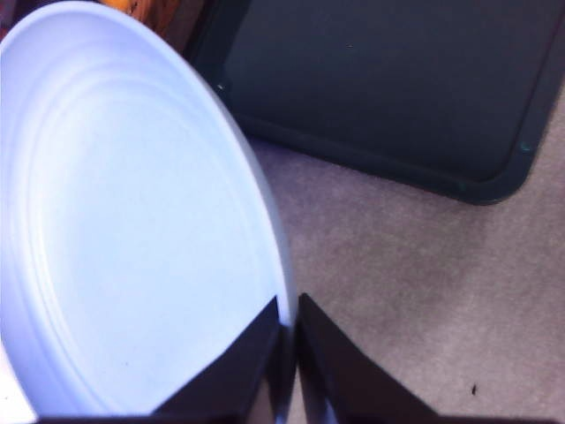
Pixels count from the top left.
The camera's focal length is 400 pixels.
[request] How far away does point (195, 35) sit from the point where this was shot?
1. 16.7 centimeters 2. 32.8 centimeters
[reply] 2.
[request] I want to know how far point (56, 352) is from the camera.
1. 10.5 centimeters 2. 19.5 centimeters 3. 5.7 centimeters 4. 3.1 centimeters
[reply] 2.
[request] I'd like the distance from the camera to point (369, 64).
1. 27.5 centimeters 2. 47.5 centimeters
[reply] 1.
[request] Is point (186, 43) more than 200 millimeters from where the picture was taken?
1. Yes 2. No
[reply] 1.
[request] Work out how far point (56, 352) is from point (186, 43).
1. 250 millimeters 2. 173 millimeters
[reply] 1.
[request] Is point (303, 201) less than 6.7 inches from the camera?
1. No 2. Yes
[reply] 1.
